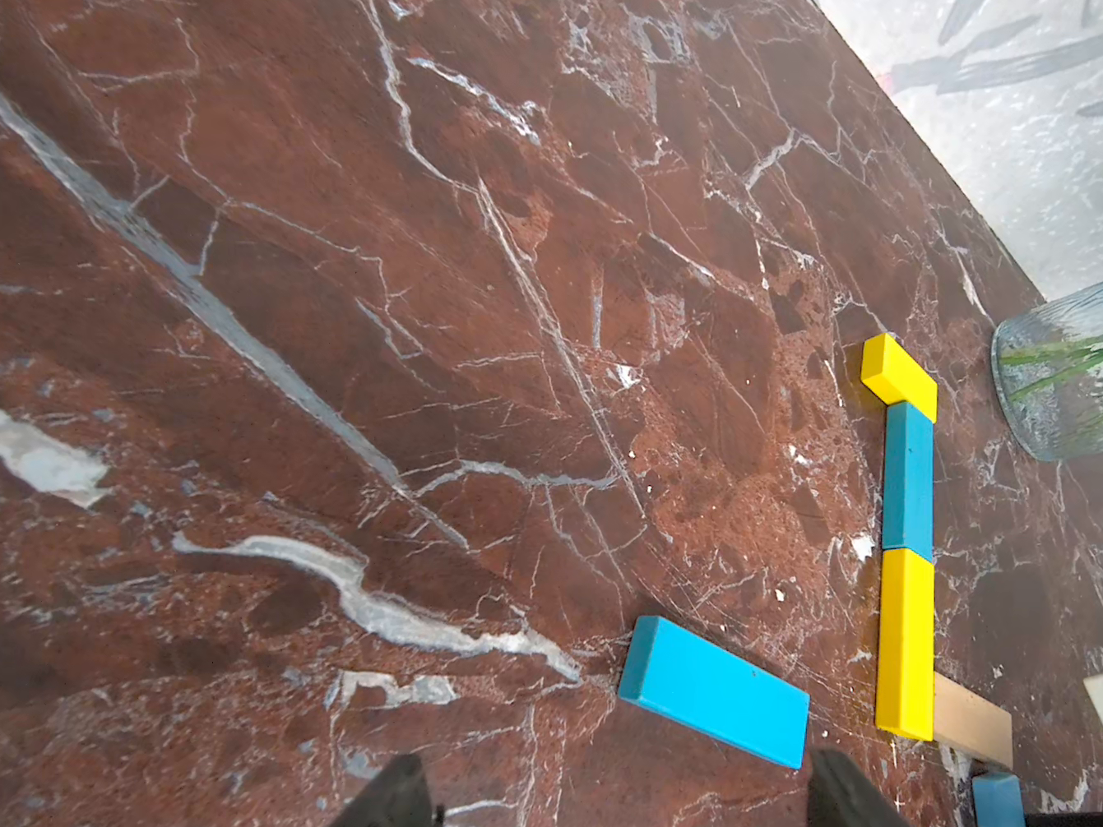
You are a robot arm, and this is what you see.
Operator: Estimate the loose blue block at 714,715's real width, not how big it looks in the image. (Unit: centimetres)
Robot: 3.0
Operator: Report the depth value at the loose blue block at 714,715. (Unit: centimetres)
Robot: 20.9
